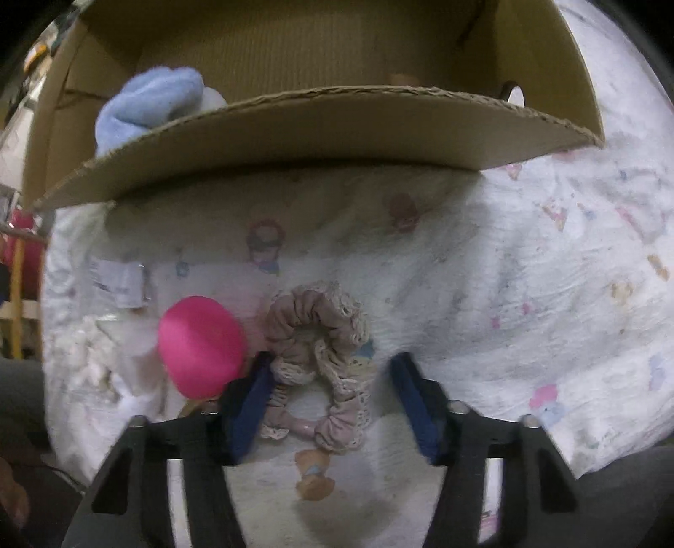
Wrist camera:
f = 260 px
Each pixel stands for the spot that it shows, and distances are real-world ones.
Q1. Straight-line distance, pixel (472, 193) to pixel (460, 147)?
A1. I'd say 49 mm.

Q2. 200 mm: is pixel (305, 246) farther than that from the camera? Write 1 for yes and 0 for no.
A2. 0

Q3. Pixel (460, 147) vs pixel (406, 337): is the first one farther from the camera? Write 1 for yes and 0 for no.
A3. 0

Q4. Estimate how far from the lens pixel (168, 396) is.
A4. Somewhere near 126 mm.

